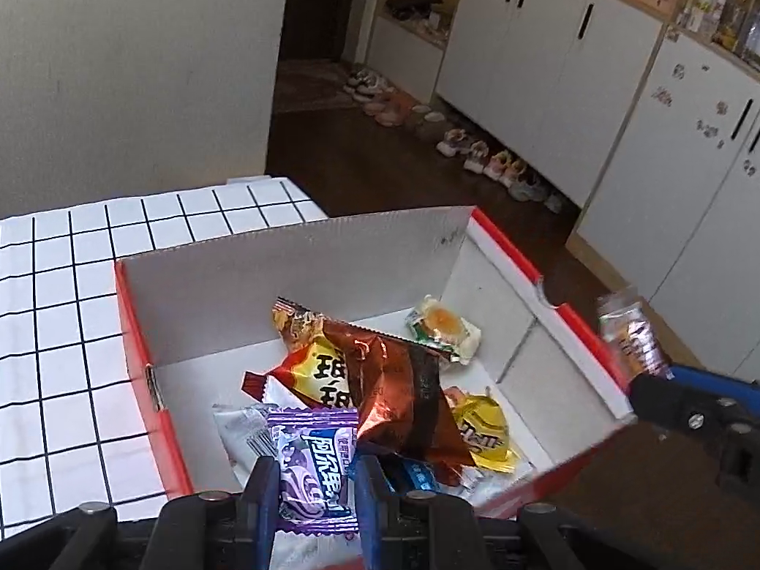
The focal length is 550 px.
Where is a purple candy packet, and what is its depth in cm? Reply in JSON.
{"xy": [315, 440], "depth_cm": 15.7}
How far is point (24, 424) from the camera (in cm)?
34.4
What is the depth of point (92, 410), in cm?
36.2
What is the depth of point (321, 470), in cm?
15.1
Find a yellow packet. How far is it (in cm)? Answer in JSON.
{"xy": [482, 424], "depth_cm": 32.9}
